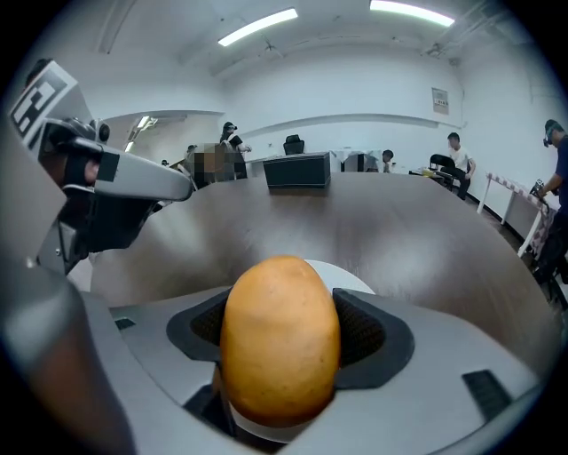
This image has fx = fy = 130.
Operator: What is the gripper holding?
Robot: A smooth, orange-brown oval object
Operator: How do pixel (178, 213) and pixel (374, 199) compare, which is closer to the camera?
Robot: Closer: pixel (374, 199)
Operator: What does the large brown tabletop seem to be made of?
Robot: Wood or a wood-like laminate
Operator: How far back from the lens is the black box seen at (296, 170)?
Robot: Its depth is about 421 millimetres.
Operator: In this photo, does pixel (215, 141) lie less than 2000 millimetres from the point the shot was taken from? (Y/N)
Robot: N
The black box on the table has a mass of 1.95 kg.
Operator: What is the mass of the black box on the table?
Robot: 1.95 kg
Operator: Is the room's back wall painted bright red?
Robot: No, the back wall is white.
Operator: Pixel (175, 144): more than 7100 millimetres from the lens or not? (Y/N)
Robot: N
